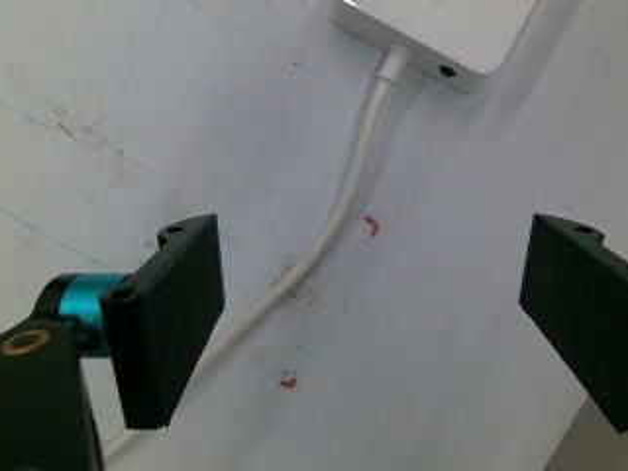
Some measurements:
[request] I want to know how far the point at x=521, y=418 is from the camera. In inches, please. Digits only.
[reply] 8.7
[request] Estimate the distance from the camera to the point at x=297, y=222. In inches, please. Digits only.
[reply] 8.9
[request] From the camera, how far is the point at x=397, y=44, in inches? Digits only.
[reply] 7.9
